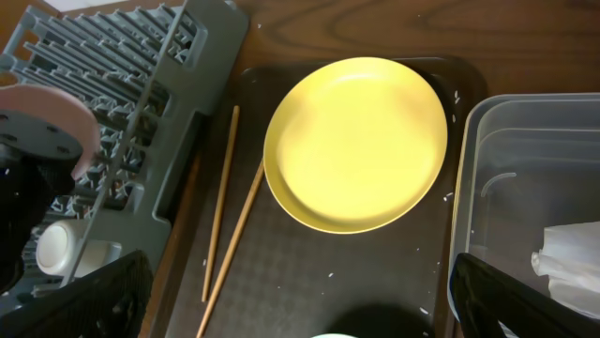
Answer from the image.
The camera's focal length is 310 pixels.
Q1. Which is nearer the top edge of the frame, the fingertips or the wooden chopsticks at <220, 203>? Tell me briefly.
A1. The wooden chopsticks at <220, 203> is nearer the top of the frame than the fingertips.

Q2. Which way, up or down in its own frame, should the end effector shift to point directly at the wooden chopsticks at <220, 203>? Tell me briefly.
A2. You'd move down.

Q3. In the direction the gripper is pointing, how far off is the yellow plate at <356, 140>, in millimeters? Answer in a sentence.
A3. For the fingertips to be even with the yellow plate at <356, 140>, the arm must advance 226 mm.

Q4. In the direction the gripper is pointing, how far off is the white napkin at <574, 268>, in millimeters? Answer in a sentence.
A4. For the fingertips to be even with the white napkin at <574, 268>, the arm must advance 76 mm.

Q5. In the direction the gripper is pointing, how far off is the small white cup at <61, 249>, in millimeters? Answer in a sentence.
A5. For the fingertips to be even with the small white cup at <61, 249>, the arm must advance 176 mm.

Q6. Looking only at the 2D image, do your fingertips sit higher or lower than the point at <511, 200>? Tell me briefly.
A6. The fingertips are lower in the 2D image.

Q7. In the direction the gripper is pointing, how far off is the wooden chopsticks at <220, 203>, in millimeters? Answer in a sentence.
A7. For the fingertips to be even with the wooden chopsticks at <220, 203>, the arm must advance 242 mm.

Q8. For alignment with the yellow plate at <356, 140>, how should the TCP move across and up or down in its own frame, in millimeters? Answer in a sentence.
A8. Move the gripper 60 mm to the right and 34 mm down.

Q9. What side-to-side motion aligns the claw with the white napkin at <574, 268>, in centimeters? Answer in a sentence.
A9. Lining my fingers up with the white napkin at <574, 268> takes a sideways move of 17.4 cm to the right.

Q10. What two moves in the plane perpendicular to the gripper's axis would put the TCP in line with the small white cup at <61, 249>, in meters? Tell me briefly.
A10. Shift 0.247 m to the left and 0.136 m down.

